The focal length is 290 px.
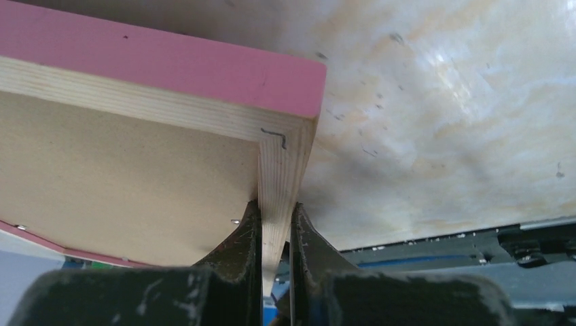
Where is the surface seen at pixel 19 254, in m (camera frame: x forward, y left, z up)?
(0.615, 0.570, -0.189)

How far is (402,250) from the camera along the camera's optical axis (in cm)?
37.0

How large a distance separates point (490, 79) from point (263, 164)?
110 mm

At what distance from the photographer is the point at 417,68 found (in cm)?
12.6

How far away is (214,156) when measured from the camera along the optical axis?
0.372 ft

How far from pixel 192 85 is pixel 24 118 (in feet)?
0.288

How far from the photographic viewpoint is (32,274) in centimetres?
63.3

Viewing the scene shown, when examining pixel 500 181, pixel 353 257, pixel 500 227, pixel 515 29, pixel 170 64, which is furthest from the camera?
pixel 353 257

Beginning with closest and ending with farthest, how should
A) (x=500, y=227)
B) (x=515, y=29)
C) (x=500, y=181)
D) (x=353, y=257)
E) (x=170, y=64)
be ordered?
1. (x=170, y=64)
2. (x=515, y=29)
3. (x=500, y=181)
4. (x=500, y=227)
5. (x=353, y=257)

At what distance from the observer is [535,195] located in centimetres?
22.2

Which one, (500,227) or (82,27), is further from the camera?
(500,227)

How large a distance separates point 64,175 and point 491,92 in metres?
0.223

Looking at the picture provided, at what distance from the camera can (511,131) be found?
15.9 centimetres

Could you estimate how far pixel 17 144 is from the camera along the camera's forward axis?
0.436 feet

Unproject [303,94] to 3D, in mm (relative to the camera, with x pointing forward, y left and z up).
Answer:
(73, -4, 17)

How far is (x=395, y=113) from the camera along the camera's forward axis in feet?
0.499

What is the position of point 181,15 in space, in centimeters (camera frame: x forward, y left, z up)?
(11.2, 4.1, 5.7)

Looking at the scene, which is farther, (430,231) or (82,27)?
(430,231)

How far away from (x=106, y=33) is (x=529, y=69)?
15.6 centimetres

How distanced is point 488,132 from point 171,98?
0.542ft

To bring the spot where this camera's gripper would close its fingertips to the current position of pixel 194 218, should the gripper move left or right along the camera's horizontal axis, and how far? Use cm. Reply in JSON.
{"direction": "left", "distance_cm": 5.6}

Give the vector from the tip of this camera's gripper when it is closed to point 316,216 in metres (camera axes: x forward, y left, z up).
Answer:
(0.147, -0.032, -0.032)

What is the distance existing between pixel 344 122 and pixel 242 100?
0.102m

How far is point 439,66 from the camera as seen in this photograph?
125 millimetres

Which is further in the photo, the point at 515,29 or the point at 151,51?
the point at 515,29

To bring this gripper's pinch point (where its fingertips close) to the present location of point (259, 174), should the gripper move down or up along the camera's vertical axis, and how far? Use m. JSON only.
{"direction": "up", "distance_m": 0.017}

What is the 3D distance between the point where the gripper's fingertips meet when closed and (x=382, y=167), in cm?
8.9
